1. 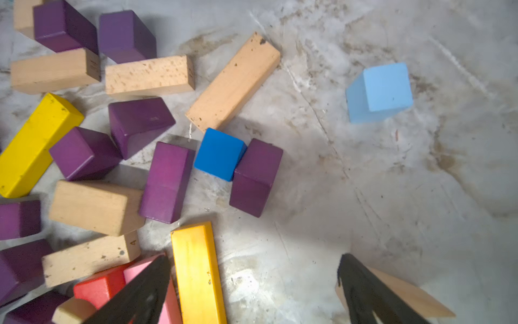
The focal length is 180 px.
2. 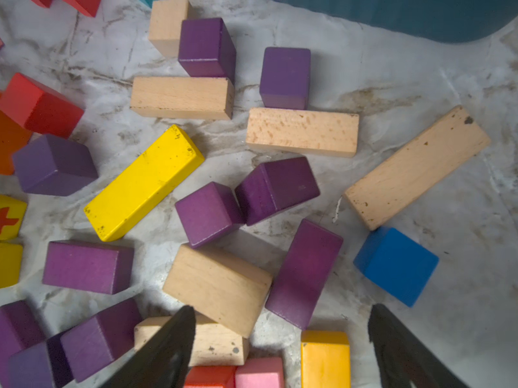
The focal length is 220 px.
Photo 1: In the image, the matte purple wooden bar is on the left.
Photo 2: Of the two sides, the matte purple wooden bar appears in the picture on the left.
